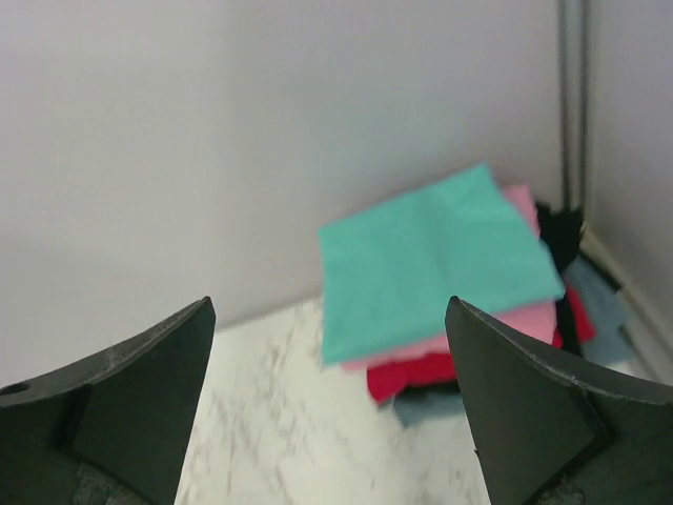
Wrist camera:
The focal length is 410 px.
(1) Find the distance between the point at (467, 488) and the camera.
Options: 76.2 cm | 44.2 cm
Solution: 44.2 cm
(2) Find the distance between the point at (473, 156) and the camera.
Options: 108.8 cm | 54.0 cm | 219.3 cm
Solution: 54.0 cm
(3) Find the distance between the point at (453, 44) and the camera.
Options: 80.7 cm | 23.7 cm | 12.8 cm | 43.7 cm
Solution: 43.7 cm
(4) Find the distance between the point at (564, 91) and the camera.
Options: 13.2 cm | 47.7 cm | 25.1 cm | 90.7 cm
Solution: 47.7 cm
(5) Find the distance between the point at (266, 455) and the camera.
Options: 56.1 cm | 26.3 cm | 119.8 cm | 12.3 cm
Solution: 56.1 cm
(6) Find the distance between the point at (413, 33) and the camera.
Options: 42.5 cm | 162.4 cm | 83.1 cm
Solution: 42.5 cm
